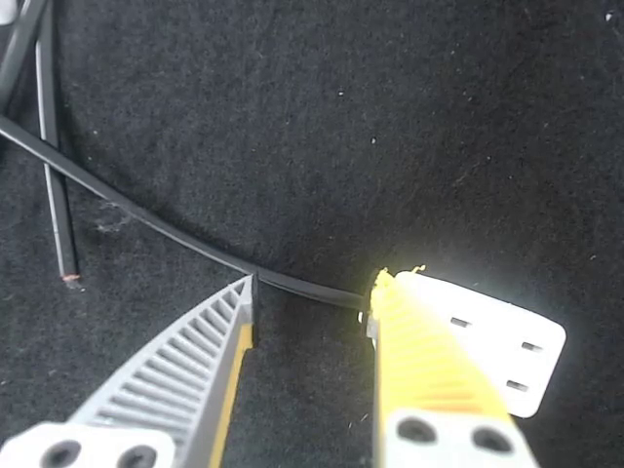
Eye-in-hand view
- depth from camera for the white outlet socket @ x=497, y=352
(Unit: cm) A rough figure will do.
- Around 12cm.
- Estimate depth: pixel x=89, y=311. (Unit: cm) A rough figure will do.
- Around 14cm.
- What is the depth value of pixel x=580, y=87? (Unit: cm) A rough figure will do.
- Around 14cm.
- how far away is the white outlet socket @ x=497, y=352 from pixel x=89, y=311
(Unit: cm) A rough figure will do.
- Around 12cm.
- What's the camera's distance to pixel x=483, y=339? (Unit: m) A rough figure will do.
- Around 0.12m.
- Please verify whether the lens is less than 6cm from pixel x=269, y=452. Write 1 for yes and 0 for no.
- 0
